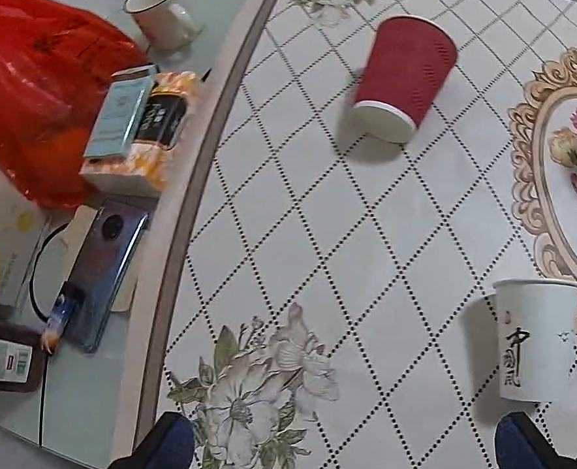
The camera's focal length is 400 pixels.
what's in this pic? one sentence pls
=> A red cup and a white cup with a black character sit on a floral, diamond-patterned tabletop, with a phone and other clutter off to the left.
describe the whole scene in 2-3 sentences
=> A light tabletop or cloth with a diamond pattern and printed flowers fills most of the view, with a red cup near the top and a white cup with a black character at the lower right. Past its edge on the left is a pale surface holding a dark phone, some small boxes, a red plastic bag and a whitish cup. Dark gripper tips poke in at the bottom edge.
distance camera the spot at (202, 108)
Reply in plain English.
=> Close to 452mm.
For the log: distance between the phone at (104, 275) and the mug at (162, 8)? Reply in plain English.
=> About 347mm, straight-line.
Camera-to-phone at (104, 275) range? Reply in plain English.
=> Around 402mm.
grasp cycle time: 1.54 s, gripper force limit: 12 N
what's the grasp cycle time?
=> The grasp cycle time is 1.54 s.
